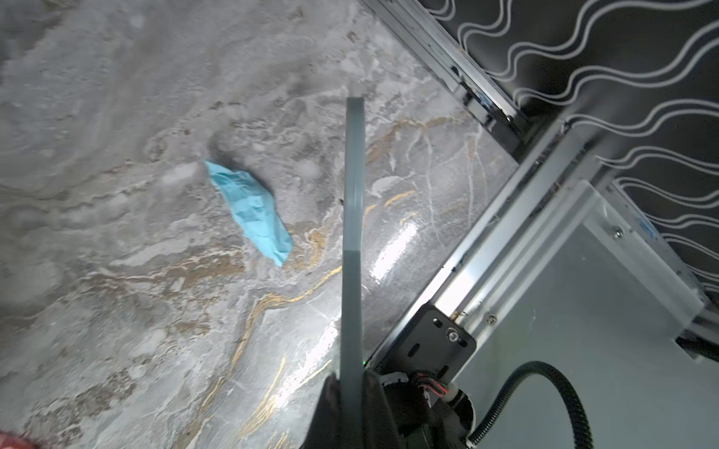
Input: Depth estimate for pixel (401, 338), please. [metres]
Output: 0.296 metres
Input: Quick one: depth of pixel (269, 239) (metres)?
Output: 0.248 metres
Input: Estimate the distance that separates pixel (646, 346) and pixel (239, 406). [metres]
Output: 0.450 metres
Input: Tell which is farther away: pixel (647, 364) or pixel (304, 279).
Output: pixel (647, 364)
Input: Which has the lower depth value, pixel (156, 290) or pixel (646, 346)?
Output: pixel (156, 290)
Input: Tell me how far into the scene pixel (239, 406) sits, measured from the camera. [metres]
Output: 0.285 metres
